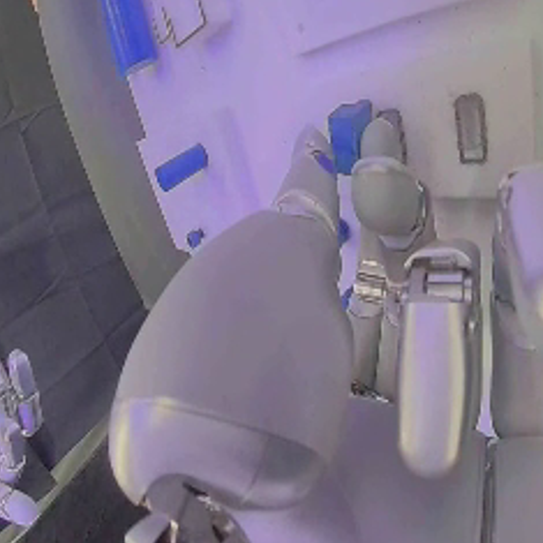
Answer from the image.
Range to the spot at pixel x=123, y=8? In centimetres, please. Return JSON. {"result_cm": 19.7}
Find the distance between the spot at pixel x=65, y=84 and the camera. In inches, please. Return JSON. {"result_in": 18.3}
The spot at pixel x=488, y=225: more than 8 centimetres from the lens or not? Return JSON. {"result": true}
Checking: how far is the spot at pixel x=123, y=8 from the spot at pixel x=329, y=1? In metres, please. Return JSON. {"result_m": 0.179}
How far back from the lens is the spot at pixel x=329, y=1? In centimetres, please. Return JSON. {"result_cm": 11.5}
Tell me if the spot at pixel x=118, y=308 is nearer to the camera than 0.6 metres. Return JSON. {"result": false}
